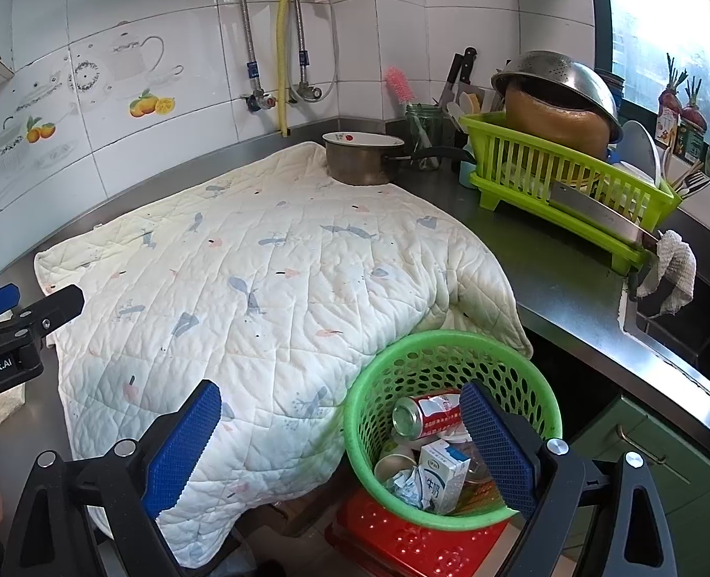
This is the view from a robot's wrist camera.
Prompt: If I'm looking through this camera, how far away is the green basket at (447,357), in mm?
Response: 440

Prompt: How far back from the lens is the red crate at (405,536), in mm?
Response: 403

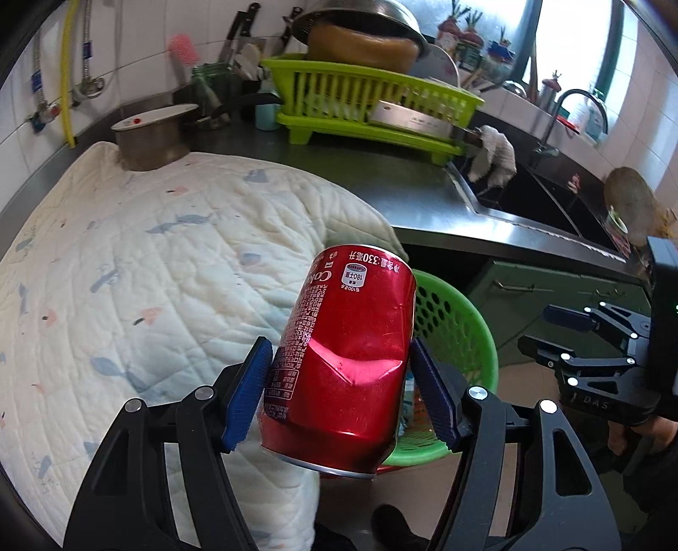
Prompt: If I'm looking through this camera, how far away is the white quilted cloth at (140,271), in mm?
Response: 228

Prompt: How far back from the lens is the point at (461,214), in mm?
Response: 394

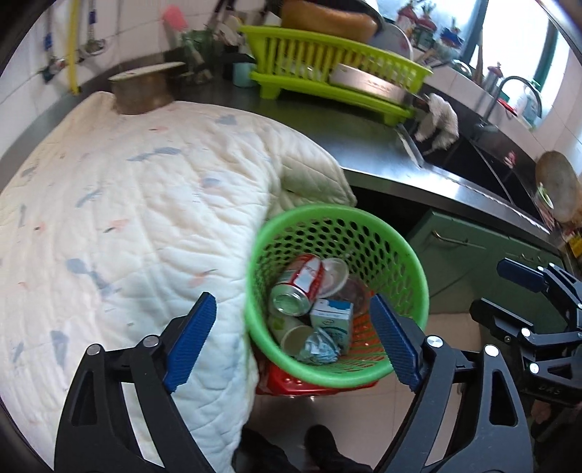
Prompt: If I'm looking through this camera, how far away is the white quilted cloth at (127,204), in mm?
Response: 214

Prompt: How far back from the lens is the point at (365,173), in mm?
Response: 327

